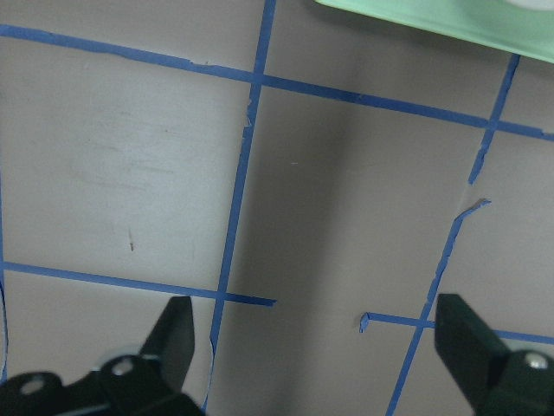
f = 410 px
1. how far behind the surface at (485, 384), depth-wise, is the surface at (18, 87)? [centimeters]
27.0 cm
